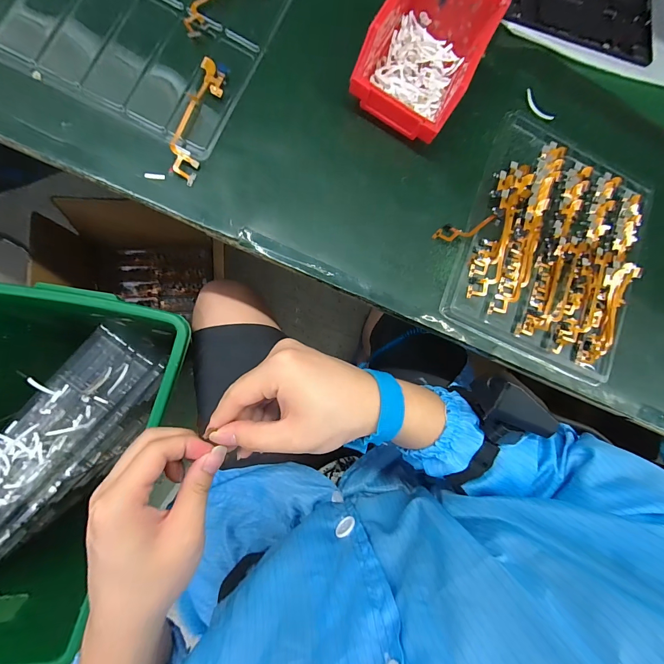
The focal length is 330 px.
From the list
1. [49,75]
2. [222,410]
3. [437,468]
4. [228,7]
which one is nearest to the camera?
[222,410]

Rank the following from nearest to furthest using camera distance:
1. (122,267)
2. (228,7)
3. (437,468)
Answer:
1. (437,468)
2. (228,7)
3. (122,267)

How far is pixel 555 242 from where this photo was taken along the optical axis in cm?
39.3

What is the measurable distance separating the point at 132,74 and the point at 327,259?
0.874 feet

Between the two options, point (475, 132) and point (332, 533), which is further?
point (475, 132)

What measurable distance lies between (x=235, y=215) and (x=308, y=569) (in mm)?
320

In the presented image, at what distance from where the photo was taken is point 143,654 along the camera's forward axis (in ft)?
0.667

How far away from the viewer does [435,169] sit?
0.385 metres

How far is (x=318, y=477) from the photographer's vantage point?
15.42 inches

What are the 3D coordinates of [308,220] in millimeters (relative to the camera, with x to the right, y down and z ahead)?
(-25, -118, 350)

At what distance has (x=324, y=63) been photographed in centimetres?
36.6

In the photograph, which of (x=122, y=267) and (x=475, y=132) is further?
(x=122, y=267)

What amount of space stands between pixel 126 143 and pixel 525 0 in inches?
21.95

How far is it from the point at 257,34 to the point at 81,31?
17.2cm

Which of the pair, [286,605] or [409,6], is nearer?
[286,605]

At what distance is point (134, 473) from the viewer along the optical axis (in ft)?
0.678

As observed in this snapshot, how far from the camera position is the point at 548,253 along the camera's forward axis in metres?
0.394

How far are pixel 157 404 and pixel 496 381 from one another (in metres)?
0.399

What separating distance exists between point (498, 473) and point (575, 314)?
0.790ft

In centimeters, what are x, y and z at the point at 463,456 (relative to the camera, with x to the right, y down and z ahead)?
(10.0, 9.5, 25.3)

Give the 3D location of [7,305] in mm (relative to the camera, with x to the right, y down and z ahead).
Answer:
(-488, -40, 499)

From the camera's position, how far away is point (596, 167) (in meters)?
0.427

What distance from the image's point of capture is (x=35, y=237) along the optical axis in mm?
709
